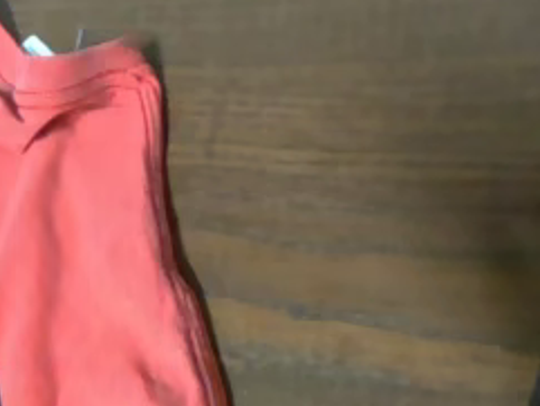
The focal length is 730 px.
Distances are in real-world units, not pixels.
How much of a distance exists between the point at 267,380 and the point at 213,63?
14.3cm

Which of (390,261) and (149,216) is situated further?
(149,216)

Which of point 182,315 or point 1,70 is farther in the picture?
point 1,70

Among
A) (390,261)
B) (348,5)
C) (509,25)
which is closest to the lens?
(390,261)

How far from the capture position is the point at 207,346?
275mm

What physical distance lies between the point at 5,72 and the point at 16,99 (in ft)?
0.117

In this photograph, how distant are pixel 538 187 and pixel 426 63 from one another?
7.0 centimetres

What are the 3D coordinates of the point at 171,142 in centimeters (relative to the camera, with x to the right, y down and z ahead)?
(-4.3, -2.7, 31.8)

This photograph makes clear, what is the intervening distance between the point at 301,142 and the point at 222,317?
0.078m

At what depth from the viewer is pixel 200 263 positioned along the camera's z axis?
0.293m

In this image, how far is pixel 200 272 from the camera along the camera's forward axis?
0.292 meters

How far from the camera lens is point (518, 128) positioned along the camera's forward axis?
11.07 inches

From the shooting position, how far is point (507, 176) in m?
0.275

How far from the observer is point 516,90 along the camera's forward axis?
0.287m

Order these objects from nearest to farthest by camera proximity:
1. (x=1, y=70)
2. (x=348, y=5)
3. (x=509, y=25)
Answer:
(x=509, y=25) < (x=348, y=5) < (x=1, y=70)

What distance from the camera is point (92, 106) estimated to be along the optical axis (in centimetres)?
32.2

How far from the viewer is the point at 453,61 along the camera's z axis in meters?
0.299

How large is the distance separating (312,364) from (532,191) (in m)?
0.103

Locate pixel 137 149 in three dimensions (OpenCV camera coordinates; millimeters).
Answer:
(-57, -23, 311)

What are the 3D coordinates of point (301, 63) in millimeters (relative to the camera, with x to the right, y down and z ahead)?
(14, -61, 317)

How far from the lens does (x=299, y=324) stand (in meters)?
0.274

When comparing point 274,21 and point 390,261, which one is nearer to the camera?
point 390,261

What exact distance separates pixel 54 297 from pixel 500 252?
0.571ft
